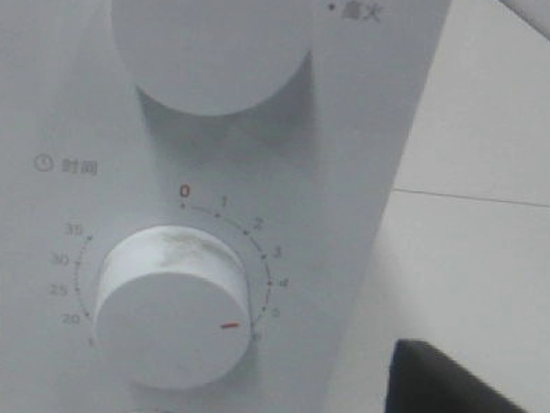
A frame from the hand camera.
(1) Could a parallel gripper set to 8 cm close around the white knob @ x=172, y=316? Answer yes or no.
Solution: yes
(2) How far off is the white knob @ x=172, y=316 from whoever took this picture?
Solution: roughly 16 cm
